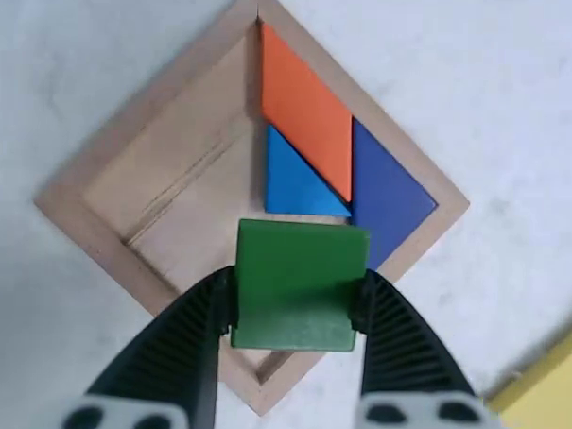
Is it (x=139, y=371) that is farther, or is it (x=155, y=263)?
(x=155, y=263)

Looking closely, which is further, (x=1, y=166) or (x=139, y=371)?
(x=1, y=166)

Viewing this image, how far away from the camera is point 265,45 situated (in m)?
0.153

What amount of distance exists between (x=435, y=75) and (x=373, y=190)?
0.051m

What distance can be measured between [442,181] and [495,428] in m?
0.106

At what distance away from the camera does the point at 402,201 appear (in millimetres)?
160

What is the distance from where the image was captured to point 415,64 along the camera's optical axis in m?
0.163

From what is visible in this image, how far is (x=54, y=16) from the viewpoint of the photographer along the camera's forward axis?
15.7cm

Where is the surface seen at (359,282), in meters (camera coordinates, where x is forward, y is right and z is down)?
(0.121, 0.021, 0.019)

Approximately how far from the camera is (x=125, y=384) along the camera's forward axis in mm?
81

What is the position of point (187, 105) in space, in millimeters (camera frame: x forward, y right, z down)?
(160, -37, -41)

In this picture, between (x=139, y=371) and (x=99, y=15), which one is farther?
(x=99, y=15)

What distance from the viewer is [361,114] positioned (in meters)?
0.158

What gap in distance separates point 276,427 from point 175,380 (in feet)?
0.358

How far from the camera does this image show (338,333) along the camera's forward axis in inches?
4.86

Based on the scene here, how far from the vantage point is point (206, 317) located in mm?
102

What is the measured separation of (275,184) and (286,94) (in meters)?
0.033
